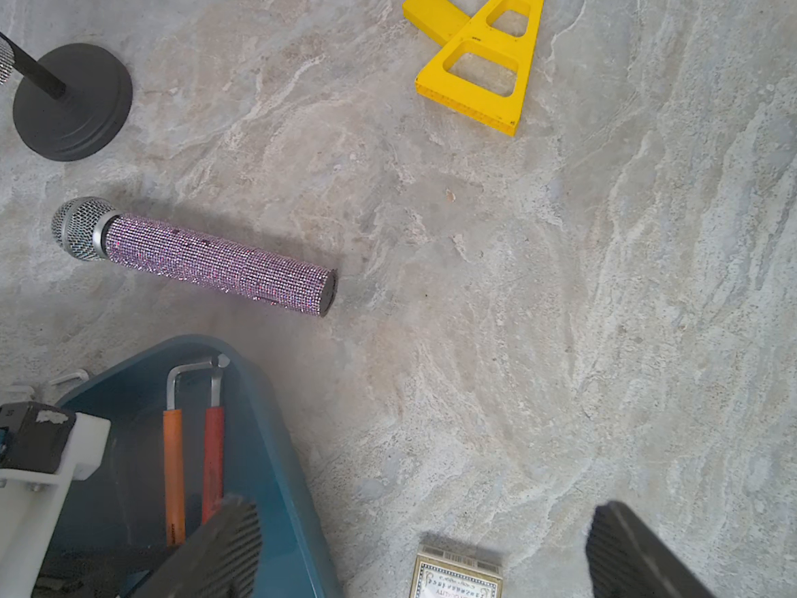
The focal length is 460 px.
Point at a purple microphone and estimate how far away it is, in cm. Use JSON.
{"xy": [94, 232], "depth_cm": 40.2}
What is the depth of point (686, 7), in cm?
41.1
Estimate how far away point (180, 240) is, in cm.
39.6
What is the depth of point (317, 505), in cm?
36.1
